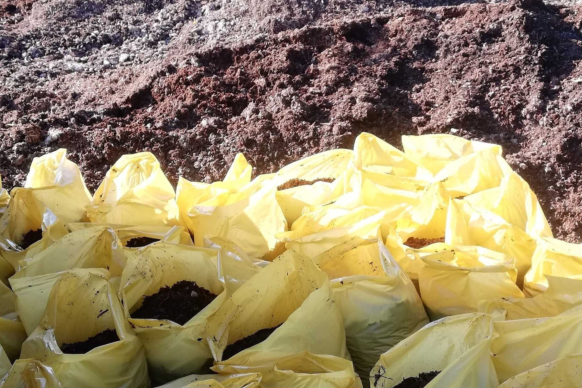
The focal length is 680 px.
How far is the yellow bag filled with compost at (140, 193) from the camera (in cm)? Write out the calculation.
Opposite edges: (86, 211), (179, 211)
Real span ≈ 34.3 cm
Span in pixels = 179 − 86 = 93 px
Distance from the camera = focal length × real span / span in pixels = 680 × 34.3 / 93 = 250.8 cm
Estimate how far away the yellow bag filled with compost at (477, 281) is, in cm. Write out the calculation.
Opposite edges: (420, 293), (523, 294)
Real span ≈ 30.3 cm
Span in pixels = √((523 − 420)² + (294 − 293)²) = 103 px
Distance from the camera = focal length × real span / span in pixels = 680 × 30.3 / 103 = 200.0 cm
